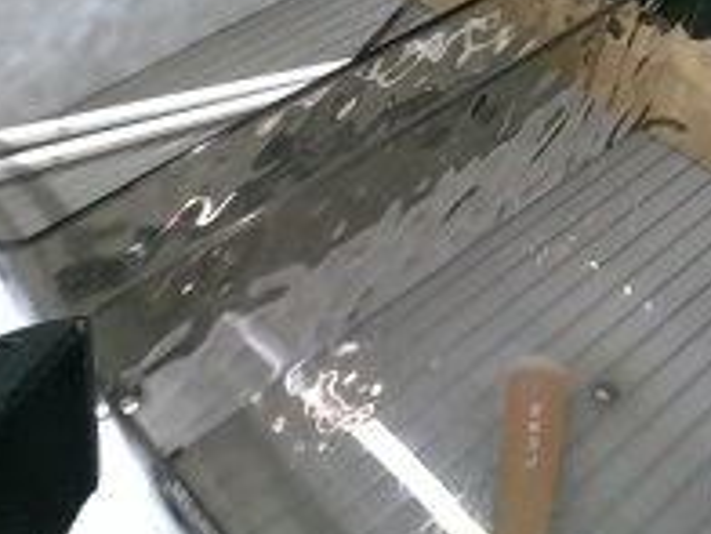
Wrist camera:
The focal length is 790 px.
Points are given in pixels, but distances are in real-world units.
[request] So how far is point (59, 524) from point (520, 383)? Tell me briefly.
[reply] My estimate is 18.1 cm.
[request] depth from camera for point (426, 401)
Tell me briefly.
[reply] About 25.4 cm.
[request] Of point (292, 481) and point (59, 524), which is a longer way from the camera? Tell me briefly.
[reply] Point (292, 481), I'd say.
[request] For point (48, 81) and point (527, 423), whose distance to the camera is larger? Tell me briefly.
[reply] Looks like point (48, 81).
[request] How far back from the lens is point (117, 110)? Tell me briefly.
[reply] The depth is 34.5 cm.
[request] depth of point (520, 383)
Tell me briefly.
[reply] Depth: 24.3 cm.
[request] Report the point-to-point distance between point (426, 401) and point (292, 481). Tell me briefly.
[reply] The distance is about 5.0 cm.
